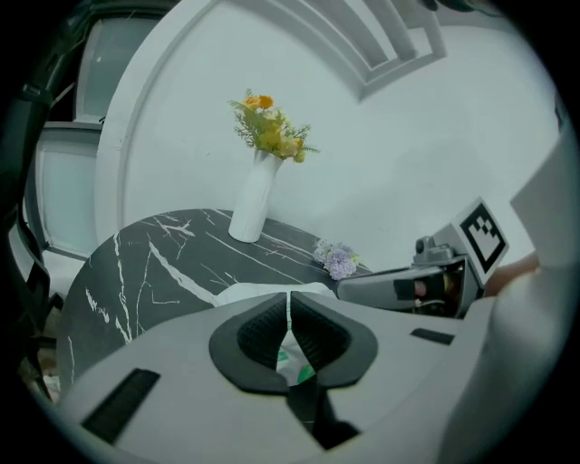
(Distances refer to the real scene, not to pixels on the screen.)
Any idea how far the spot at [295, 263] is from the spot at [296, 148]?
About 29.3 cm.
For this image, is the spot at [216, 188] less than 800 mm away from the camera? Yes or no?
Yes.
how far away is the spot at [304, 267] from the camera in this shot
About 36.1 cm.
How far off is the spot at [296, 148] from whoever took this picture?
About 29.2 cm.
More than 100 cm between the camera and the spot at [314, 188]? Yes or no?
No.
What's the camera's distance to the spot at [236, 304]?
About 8.3 cm.
